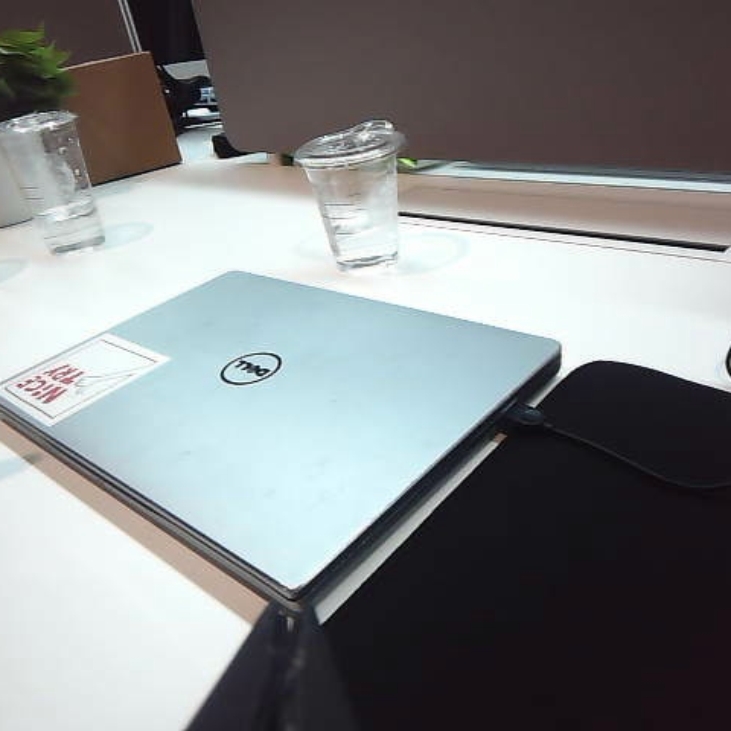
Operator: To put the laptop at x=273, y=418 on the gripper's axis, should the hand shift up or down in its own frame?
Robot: Down
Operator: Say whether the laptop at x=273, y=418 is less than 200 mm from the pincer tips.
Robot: No
